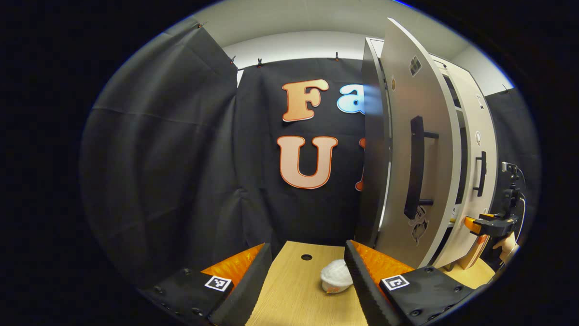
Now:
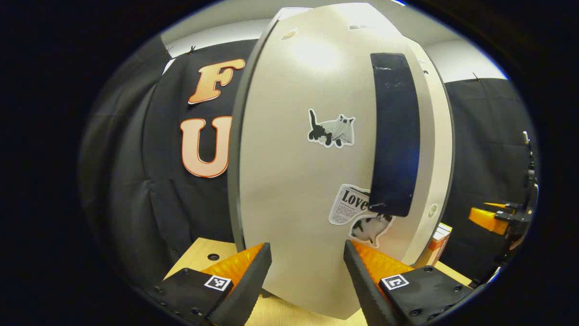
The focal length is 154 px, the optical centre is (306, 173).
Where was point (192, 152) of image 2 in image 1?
[292, 166]
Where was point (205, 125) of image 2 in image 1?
[305, 143]
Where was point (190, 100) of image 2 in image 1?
[284, 118]
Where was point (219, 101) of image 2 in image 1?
[314, 121]
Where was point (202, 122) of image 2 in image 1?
[301, 139]
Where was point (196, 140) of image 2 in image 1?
[296, 156]
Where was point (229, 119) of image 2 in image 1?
[330, 139]
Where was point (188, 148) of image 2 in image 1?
[287, 162]
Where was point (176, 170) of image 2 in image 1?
[270, 181]
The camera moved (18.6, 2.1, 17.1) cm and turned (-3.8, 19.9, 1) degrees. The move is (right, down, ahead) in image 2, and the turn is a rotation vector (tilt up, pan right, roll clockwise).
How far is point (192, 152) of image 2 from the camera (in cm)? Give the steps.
Match in image 1: (292, 166)
Lens distortion: too large to triangulate
Depth by eye ≈ 58.9 cm
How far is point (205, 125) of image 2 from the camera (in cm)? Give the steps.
Match in image 1: (305, 143)
Lens distortion: too large to triangulate
Depth by eye ≈ 58.0 cm
